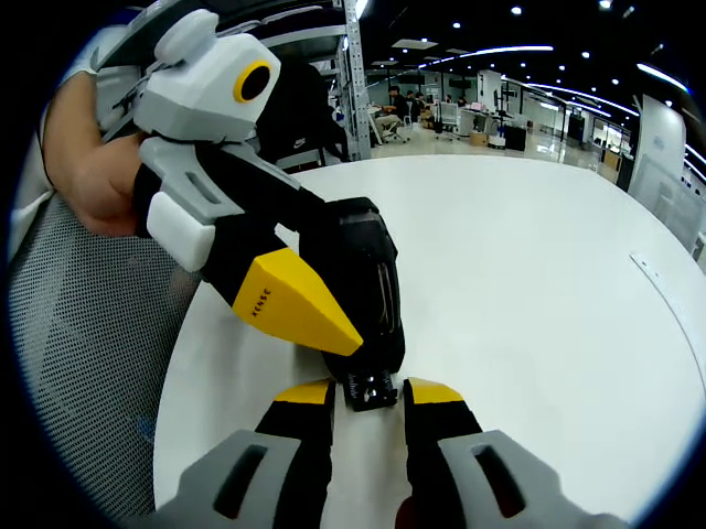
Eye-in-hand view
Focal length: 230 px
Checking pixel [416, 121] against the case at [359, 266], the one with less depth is the case at [359, 266].
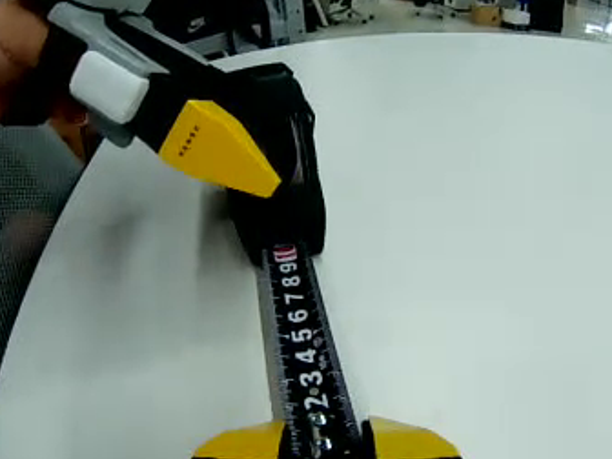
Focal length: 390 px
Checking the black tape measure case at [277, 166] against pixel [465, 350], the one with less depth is pixel [465, 350].
